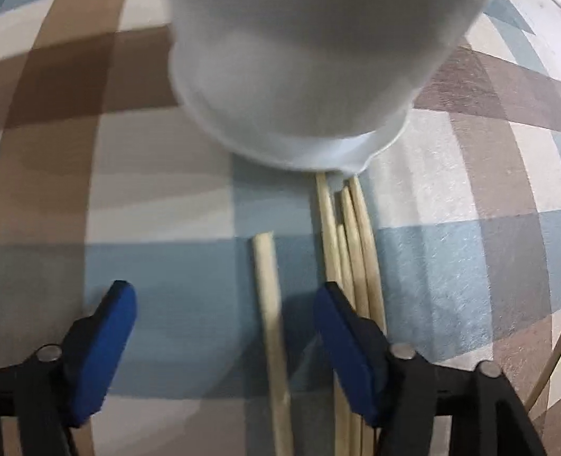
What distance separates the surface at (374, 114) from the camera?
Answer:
Depth: 9.9 centimetres.
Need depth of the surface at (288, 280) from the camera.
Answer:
About 12.8 centimetres.
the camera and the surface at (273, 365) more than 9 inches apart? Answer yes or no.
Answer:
no
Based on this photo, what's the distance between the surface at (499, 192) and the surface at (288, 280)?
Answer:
approx 13.7 centimetres
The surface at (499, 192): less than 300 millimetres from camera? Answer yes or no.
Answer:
yes
